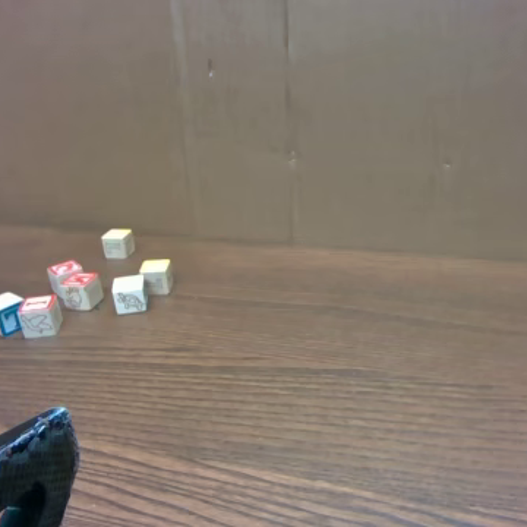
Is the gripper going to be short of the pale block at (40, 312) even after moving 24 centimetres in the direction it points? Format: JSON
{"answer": true}

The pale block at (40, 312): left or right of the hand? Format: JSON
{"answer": "left"}

